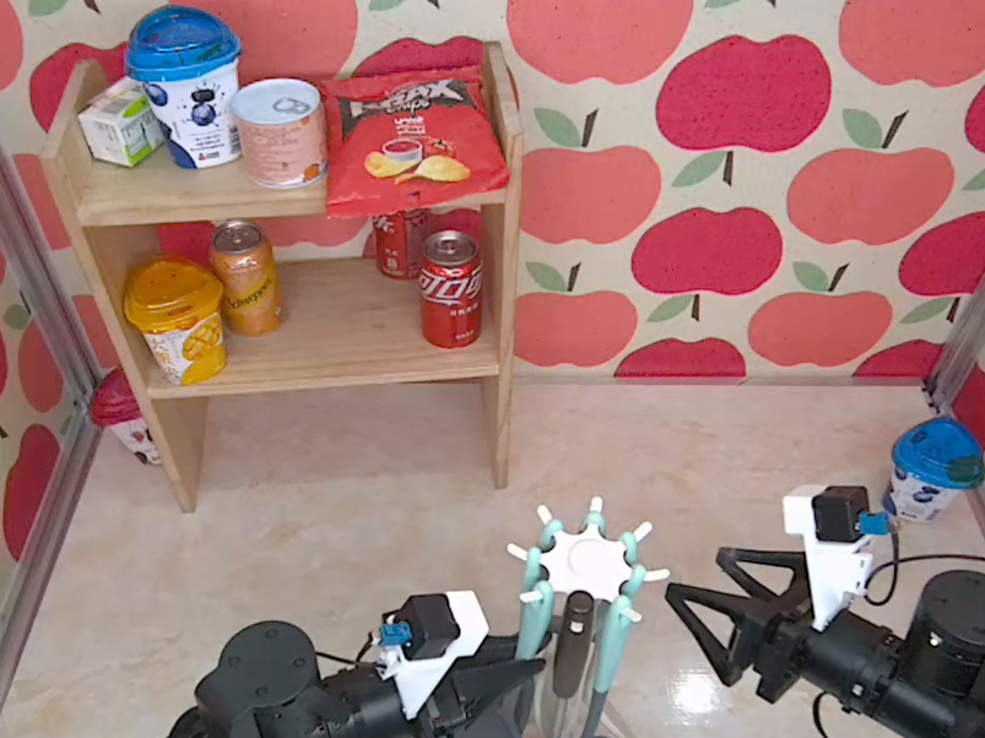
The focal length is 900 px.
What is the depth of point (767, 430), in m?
1.182
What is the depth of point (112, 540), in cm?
108.1
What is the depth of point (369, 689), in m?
0.591
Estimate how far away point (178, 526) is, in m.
1.093
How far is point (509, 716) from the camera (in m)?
0.718
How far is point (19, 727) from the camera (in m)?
0.928
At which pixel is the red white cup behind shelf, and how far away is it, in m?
(114, 406), 1.070 m
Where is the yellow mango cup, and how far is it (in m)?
(184, 337), 0.879 m
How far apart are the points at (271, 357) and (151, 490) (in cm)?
28.3
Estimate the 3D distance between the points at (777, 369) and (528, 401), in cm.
36.0
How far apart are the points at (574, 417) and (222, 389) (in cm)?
47.9
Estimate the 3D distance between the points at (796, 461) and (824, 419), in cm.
8.7
